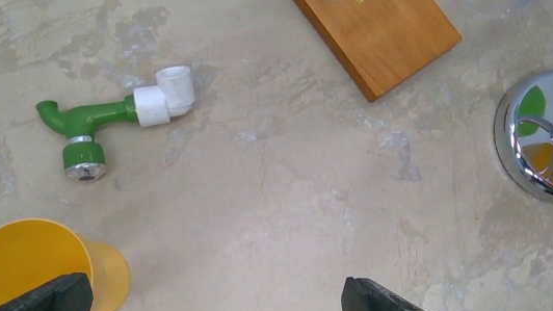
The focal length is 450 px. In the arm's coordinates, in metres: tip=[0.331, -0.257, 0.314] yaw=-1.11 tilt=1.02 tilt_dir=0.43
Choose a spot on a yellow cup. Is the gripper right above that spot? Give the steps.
Yellow cup: at (31, 252)
Going straight down, the gripper lands at: (210, 290)
Error right in the picture: about -0.119 m
Error up in the picture: about 0.022 m
Picture right, in the arm's axes = (cos(yaw), sin(yaw)) = (cos(-1.11), sin(-1.11)) = (0.445, -0.896)
Picture up, in the arm's axes = (-sin(yaw), cos(yaw)) = (0.896, 0.445)
Move = error right * picture right + error up * picture up = -0.119 * (0.445, -0.896) + 0.022 * (0.896, 0.445) = (-0.033, 0.116) m
Goal = tip + move = (0.331, -0.257) + (-0.033, 0.116) = (0.298, -0.141) m
Length of the move = sqrt((-0.033)^2 + 0.116^2) = 0.121 m
Lined up (within 0.02 m)? 0.121 >= 0.02, so no
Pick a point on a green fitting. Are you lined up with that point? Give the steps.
Green fitting: at (77, 124)
Going straight down, the gripper lands at: (210, 290)
Error right in the picture: about -0.129 m
Error up in the picture: about 0.153 m
Picture right, in the arm's axes = (cos(yaw), sin(yaw)) = (cos(-1.11), sin(-1.11)) = (0.445, -0.896)
Picture up, in the arm's axes = (-sin(yaw), cos(yaw)) = (0.896, 0.445)
Move = error right * picture right + error up * picture up = -0.129 * (0.445, -0.896) + 0.153 * (0.896, 0.445) = (0.080, 0.184) m
Goal = tip + move = (0.331, -0.257) + (0.080, 0.184) = (0.411, -0.073) m
Length of the move = sqrt(0.080^2 + 0.184^2) = 0.201 m
Lined up (within 0.02 m)? 0.201 >= 0.02, so no
